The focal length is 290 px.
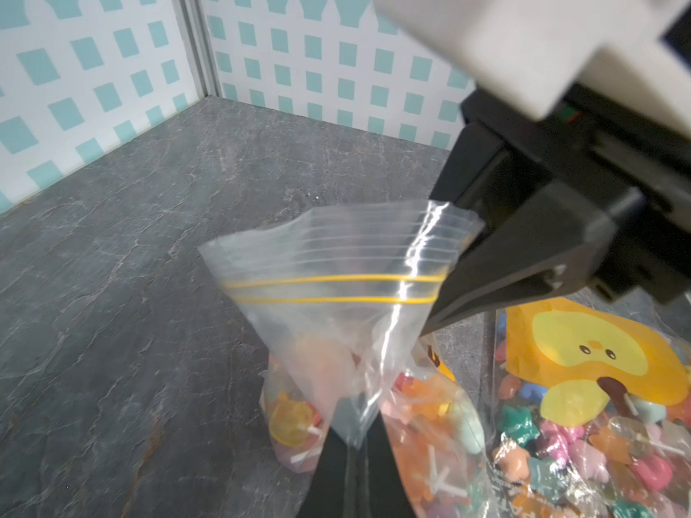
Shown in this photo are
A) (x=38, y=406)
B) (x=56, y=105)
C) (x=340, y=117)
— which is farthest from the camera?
(x=340, y=117)

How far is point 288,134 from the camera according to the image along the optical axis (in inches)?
18.16

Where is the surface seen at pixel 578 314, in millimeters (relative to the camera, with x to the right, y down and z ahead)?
(199, 45, 242)

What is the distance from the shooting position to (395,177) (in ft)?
1.330

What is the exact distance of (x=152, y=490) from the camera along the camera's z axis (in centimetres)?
17.4

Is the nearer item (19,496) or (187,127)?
(19,496)

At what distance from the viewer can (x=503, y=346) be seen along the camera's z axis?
0.234 metres

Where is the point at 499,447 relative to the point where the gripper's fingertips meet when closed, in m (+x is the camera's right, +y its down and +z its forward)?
(0.100, 0.070, 0.097)

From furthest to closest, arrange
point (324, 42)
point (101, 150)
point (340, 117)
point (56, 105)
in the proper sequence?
point (340, 117)
point (324, 42)
point (101, 150)
point (56, 105)

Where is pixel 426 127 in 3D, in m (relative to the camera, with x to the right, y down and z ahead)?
(0.143, -0.217, 0.501)

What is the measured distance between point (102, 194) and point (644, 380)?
0.535m

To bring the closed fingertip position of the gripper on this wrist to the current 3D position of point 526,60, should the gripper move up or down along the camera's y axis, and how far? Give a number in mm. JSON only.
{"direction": "up", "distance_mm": 79}

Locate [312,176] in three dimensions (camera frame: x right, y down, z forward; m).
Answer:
(-0.043, -0.105, 0.390)

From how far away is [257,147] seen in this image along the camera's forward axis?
16.85 inches

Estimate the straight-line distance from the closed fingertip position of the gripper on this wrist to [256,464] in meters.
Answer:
0.127

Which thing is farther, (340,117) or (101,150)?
(340,117)

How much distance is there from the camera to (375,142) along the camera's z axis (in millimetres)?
466

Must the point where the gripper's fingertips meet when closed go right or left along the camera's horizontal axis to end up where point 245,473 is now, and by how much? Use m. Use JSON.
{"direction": "left", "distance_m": 0.064}

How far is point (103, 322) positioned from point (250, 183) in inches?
8.09

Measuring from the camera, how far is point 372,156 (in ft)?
1.439

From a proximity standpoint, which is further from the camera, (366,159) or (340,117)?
(340,117)

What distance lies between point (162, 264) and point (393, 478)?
285 mm

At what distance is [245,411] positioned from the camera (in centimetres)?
20.3

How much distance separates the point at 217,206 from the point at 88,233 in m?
0.121

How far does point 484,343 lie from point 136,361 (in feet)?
0.901

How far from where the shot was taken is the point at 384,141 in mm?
471

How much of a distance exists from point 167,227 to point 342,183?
20.8 centimetres
